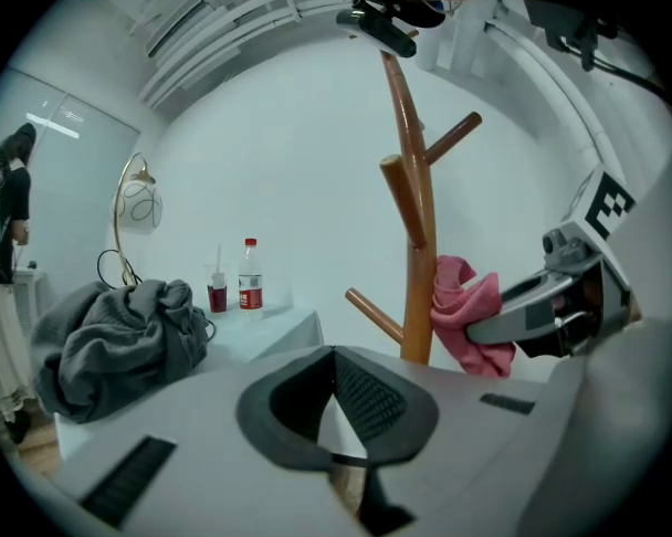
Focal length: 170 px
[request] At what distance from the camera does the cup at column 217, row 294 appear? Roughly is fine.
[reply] 42 centimeters
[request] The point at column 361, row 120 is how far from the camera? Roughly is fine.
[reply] 53 centimeters
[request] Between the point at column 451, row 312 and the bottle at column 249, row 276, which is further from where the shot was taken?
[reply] The bottle at column 249, row 276
